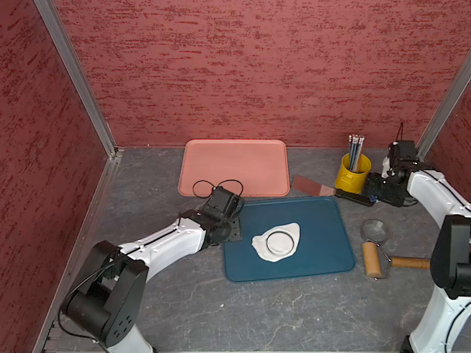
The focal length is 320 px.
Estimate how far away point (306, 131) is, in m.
1.211
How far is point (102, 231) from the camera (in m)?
1.018
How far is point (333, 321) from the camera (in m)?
0.844
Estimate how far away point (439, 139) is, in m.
1.168
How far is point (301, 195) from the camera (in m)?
1.102
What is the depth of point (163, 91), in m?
1.065
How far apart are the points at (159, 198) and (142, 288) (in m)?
0.633
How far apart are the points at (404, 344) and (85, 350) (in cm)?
74.9
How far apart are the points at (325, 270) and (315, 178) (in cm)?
34.7
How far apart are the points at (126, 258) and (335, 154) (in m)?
0.914
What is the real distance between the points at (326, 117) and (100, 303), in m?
0.933
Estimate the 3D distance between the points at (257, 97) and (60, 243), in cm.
75.6
